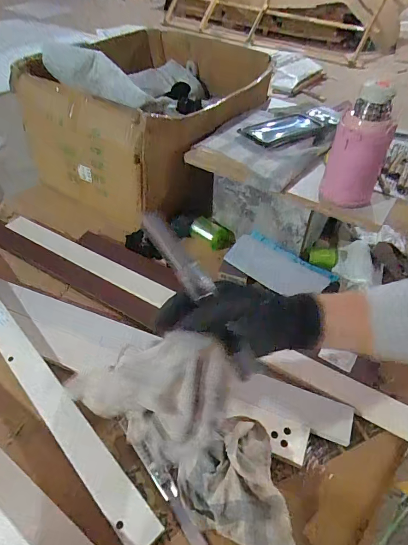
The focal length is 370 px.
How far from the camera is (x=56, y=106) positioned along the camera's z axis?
33.66 inches

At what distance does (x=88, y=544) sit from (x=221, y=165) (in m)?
0.663

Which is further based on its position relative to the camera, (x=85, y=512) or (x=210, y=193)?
(x=210, y=193)

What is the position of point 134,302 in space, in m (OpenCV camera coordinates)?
(-0.144, 0.061, 0.765)

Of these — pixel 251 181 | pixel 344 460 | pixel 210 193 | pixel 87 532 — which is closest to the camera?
pixel 87 532

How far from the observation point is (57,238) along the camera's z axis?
865 mm

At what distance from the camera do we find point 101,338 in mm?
688

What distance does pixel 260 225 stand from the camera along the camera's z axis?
0.826 meters

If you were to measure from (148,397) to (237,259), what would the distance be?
1.536 feet

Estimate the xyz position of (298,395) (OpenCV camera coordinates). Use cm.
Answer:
(15.8, 20.4, 61.1)

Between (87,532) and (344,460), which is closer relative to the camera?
(87,532)

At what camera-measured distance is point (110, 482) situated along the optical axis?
0.525 m

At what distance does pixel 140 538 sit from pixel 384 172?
75.2 cm

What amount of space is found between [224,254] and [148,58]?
85.0 centimetres

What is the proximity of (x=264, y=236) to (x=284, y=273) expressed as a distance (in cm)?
9.9

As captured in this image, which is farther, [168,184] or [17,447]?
[168,184]

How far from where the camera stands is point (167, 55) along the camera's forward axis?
4.043 feet

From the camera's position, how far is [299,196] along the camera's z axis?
71.4 cm

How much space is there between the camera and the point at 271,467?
546 mm

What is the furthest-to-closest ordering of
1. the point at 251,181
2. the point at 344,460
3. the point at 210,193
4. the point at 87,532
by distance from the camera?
1. the point at 210,193
2. the point at 251,181
3. the point at 344,460
4. the point at 87,532

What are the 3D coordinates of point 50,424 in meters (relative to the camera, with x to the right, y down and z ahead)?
(-0.229, 0.227, 0.553)

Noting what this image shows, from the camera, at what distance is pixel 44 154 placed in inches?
36.34

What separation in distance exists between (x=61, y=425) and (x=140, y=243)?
44.0 centimetres
